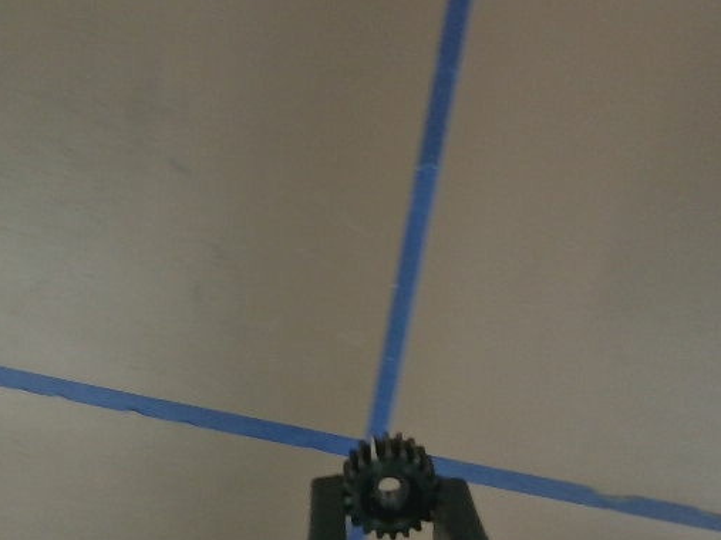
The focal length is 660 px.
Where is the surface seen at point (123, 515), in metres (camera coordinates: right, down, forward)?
(-0.118, 0.122, 0.322)

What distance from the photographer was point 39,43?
28.3 cm

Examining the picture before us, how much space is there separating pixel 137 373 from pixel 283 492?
9.1 cm

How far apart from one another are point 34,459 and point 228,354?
0.367ft

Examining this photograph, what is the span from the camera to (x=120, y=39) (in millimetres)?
283

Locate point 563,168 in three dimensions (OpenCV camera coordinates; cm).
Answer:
(8.9, -4.4, 29.0)

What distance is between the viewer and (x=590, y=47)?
281 mm

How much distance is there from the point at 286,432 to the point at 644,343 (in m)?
0.172

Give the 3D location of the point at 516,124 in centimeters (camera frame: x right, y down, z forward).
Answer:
(6.8, -6.3, 28.7)

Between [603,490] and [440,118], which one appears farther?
[603,490]

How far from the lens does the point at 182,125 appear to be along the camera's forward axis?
0.947ft

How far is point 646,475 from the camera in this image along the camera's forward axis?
0.314 metres

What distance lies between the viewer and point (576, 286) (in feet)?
0.980

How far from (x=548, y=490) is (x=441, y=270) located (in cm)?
12.0

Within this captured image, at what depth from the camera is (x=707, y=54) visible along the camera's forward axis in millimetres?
281

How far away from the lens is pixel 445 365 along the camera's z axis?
1.004 feet

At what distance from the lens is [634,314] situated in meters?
0.301

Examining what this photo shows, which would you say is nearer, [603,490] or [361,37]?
[361,37]

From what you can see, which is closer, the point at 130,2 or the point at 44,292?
the point at 130,2

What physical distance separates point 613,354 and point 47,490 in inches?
11.05

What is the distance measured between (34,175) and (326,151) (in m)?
0.132
